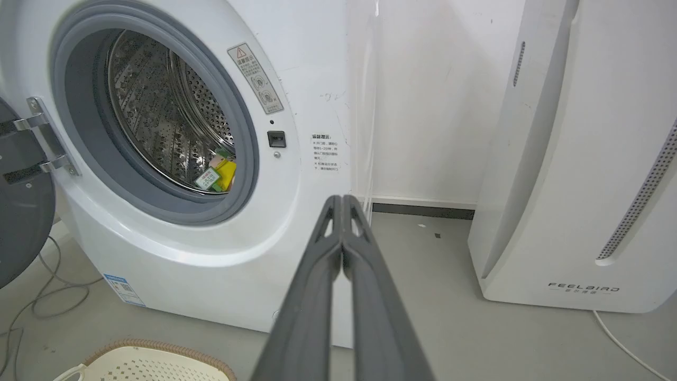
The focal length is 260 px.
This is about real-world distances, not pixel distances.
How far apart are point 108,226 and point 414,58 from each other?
793mm

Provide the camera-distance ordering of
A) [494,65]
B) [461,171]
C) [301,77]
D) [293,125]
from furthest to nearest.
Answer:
[461,171] > [494,65] > [293,125] > [301,77]

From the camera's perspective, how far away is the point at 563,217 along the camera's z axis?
0.46 metres

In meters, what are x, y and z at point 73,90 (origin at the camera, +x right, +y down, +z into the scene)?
(-0.406, -0.151, 0.379)

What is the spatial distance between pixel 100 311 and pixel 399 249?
33.64 inches

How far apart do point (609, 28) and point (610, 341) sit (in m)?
0.64

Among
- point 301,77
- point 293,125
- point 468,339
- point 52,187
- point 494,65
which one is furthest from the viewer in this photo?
point 494,65

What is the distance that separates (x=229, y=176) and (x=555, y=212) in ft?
2.14

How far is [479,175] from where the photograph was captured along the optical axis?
80.7cm

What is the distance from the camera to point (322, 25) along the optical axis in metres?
0.24

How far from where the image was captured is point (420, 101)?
0.73 meters

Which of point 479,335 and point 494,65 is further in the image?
point 494,65

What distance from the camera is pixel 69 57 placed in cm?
33.8

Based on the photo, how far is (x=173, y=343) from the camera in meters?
0.59

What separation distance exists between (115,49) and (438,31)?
2.226 feet

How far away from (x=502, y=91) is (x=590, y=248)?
0.43 meters

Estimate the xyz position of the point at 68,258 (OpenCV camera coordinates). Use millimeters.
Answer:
(-911, 237, 838)

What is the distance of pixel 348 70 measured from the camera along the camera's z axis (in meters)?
0.26

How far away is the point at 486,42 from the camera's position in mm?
633

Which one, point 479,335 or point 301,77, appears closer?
point 301,77

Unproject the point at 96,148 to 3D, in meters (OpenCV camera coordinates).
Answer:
(-0.416, -0.069, 0.434)

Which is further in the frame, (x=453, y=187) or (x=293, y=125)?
(x=453, y=187)

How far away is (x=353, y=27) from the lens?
0.25 m
